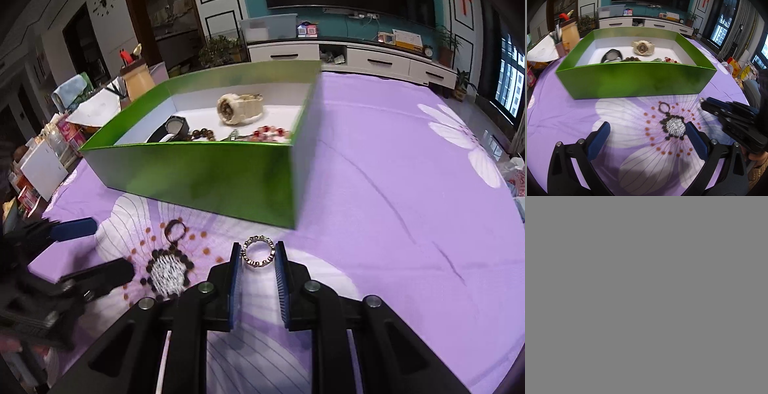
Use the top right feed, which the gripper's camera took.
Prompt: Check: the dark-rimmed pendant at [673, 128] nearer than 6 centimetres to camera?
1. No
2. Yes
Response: 1

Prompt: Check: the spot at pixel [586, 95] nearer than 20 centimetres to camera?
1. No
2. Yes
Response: 2

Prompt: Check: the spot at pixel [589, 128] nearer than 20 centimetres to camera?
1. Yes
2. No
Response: 1

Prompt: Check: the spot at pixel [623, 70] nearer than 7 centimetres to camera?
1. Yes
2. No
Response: 2

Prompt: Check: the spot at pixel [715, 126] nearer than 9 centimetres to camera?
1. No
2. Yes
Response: 1

